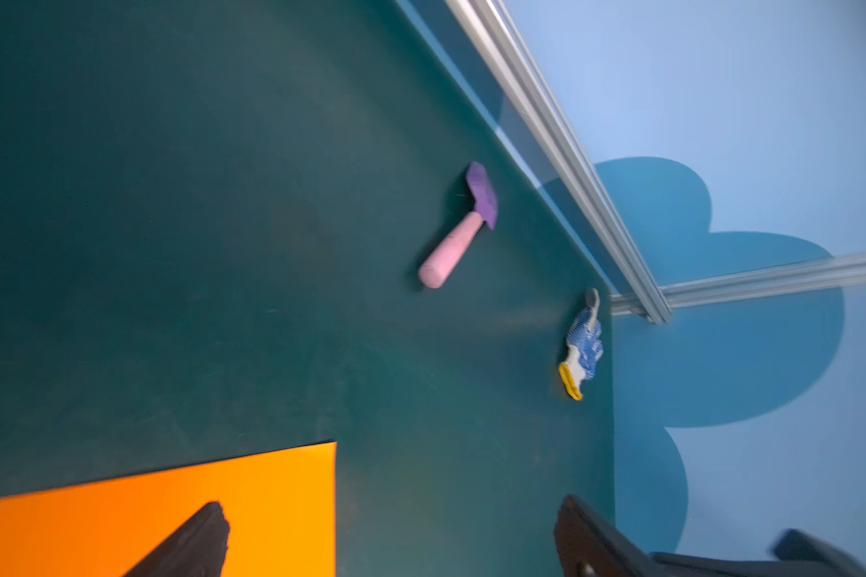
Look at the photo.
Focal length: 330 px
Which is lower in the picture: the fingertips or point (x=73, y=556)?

Point (x=73, y=556) is lower in the picture.

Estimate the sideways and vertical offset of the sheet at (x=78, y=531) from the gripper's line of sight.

Move 14.3 cm left and 6.2 cm down.

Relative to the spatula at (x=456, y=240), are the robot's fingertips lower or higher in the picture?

In the picture, the robot's fingertips appear lower than the spatula at (x=456, y=240).

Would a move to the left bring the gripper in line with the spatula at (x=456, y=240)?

no

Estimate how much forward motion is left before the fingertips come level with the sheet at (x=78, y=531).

That'd be 3.4 cm.

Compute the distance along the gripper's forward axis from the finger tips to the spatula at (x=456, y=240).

That'd be 25.4 cm.

